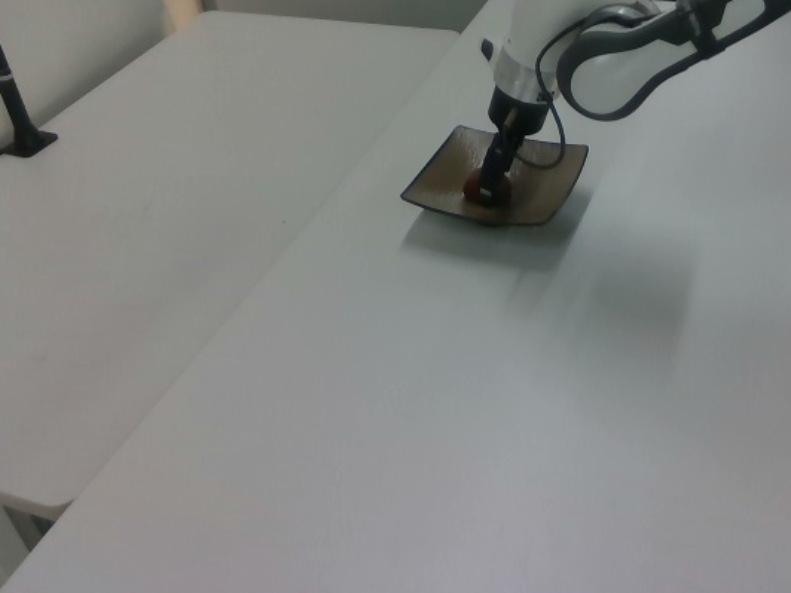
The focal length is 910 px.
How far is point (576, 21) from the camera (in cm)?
103.4
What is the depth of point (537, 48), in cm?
105.7
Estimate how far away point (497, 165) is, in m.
1.14
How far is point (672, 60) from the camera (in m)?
0.94
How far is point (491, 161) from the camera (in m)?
1.14
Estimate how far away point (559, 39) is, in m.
1.04
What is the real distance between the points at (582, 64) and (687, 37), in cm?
11.0
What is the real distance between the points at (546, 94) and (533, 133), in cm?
6.8
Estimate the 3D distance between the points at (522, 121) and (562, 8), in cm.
16.3
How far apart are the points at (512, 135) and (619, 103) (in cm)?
20.3
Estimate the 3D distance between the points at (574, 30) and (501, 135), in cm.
17.1
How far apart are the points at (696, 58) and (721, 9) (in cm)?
5.6
